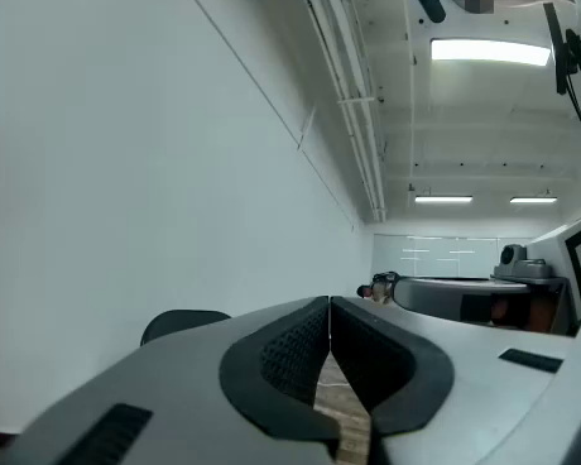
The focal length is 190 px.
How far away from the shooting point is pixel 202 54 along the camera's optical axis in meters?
0.67

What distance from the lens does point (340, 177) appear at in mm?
2572

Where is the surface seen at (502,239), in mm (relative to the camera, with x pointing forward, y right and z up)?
(2657, 4545, -337)

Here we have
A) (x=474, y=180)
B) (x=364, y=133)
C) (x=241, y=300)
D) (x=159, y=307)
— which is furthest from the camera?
(x=474, y=180)

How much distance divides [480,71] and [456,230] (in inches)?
129.77

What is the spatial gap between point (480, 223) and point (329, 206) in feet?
12.58

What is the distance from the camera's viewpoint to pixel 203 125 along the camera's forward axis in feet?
2.63

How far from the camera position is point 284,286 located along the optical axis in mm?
1536

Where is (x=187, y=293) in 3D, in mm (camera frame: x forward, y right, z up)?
(847, -474, -285)

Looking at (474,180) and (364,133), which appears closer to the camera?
(364,133)

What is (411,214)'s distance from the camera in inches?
153.39

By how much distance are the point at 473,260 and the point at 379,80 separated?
13.171 ft

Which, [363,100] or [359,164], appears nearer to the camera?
[363,100]

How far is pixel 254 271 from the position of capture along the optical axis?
1232mm

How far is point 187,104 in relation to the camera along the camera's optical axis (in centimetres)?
70.4

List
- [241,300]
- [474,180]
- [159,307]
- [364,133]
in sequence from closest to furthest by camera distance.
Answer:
1. [159,307]
2. [241,300]
3. [364,133]
4. [474,180]

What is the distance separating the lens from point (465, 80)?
1.29 metres

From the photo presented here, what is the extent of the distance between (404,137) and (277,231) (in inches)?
111.63

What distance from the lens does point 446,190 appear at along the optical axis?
10.773 ft

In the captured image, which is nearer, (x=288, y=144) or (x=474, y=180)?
(x=288, y=144)

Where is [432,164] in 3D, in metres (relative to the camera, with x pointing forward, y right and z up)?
(3.011, 2.843, 1.326)

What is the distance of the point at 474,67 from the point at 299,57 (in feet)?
7.01

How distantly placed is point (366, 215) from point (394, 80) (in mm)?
3029
